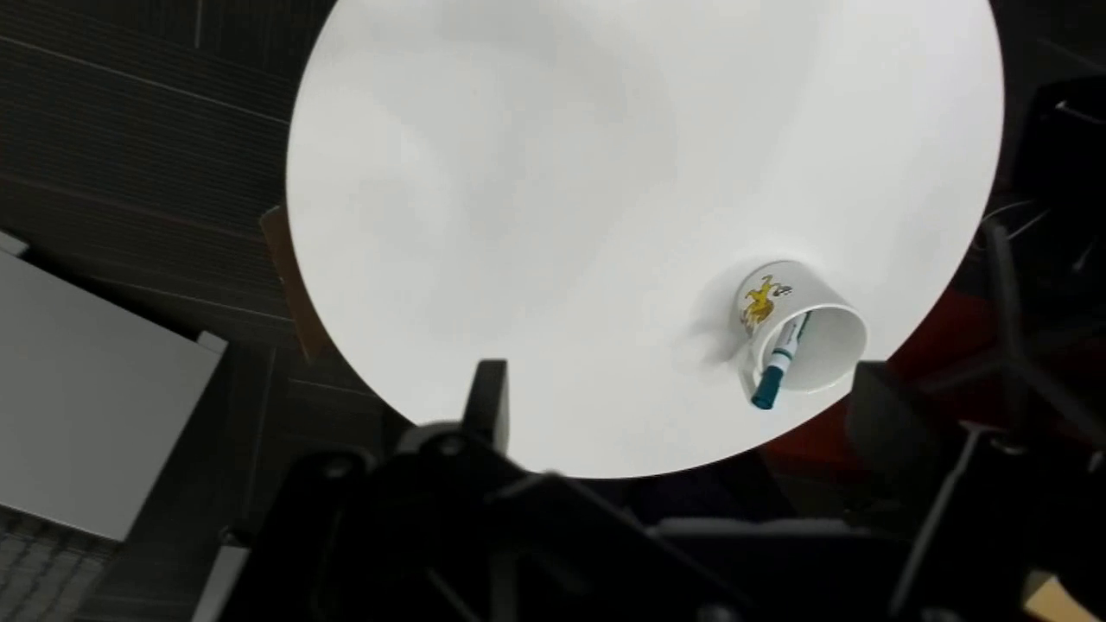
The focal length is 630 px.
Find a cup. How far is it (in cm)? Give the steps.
Pixel: (785, 292)
Opposite edges: (800, 263), (800, 391)
Size in the image = 391 − 263 = 128 px
Physical size ≈ 11.2 cm
Distance = focal length × physical size ÷ size in the image = 630 × 11.2 ÷ 128 = 55.1 cm
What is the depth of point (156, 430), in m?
1.153
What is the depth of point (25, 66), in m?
1.073
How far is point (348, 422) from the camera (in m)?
1.579
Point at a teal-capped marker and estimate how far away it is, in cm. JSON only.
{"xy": [785, 348], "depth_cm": 53.5}
